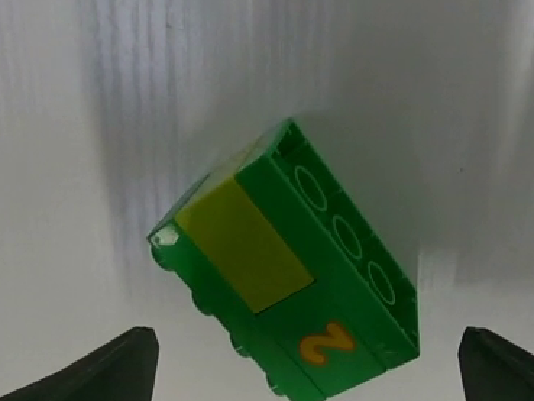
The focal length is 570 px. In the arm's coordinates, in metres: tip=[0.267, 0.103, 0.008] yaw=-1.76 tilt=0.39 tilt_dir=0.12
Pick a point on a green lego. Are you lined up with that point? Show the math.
Green lego: pixel (274, 251)
Going straight down, the gripper lands at: (305, 344)
Error right in the image ≈ -0.006 m
Error up in the image ≈ 0.030 m
Image right, in the arm's axes = (cos(yaw), sin(yaw)) = (cos(-1.76), sin(-1.76)) = (-0.188, -0.982)
Image up, in the arm's axes = (-sin(yaw), cos(yaw)) = (0.982, -0.188)
Move = error right · image right + error up · image up = -0.006 · (-0.188, -0.982) + 0.030 · (0.982, -0.188) = (0.031, 0.000) m
Goal = tip + move = (0.267, 0.103) + (0.031, 0.000) = (0.298, 0.103) m
Length of the move = √(0.031² + 0.000²) = 0.031 m
Lined up (within 0.02 m)? 0.031 ≥ 0.02, so no
